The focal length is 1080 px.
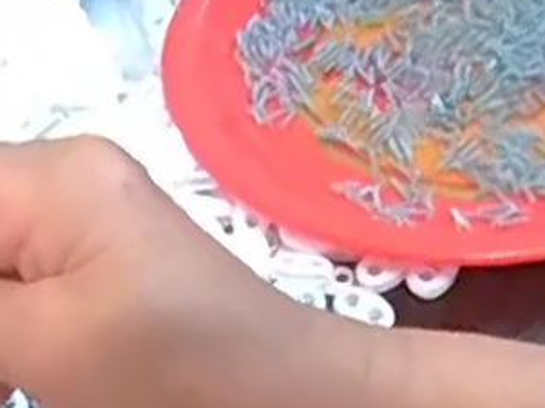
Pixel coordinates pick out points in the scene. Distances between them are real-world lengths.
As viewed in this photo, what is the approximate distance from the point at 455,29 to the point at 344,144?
0.083 metres

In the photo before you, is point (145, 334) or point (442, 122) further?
point (442, 122)

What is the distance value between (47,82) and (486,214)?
7.02 inches

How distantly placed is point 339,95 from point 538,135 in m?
0.083

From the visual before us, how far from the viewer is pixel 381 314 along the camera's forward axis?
1.215 feet

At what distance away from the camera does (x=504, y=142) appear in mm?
425

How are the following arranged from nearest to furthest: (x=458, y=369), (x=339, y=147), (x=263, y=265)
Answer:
(x=458, y=369), (x=263, y=265), (x=339, y=147)

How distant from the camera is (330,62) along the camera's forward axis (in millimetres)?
465

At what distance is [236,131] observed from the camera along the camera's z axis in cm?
43.7

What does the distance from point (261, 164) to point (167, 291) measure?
19.3 centimetres

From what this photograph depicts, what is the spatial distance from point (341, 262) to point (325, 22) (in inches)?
5.49

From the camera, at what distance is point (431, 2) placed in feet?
1.594

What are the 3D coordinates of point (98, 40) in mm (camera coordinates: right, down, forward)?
(-70, -65, 432)

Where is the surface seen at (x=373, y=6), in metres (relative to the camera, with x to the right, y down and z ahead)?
(0.046, -0.090, 0.489)

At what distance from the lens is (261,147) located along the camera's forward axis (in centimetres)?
42.9

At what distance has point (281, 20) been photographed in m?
0.484

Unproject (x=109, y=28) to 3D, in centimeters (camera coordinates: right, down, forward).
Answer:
(-6.5, -7.0, 43.1)

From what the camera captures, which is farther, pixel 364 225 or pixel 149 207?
pixel 364 225

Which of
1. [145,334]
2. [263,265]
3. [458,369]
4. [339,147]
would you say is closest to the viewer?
[145,334]

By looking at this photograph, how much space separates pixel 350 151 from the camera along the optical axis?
0.428 meters

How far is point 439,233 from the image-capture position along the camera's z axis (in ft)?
1.296

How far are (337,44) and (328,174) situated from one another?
80 millimetres
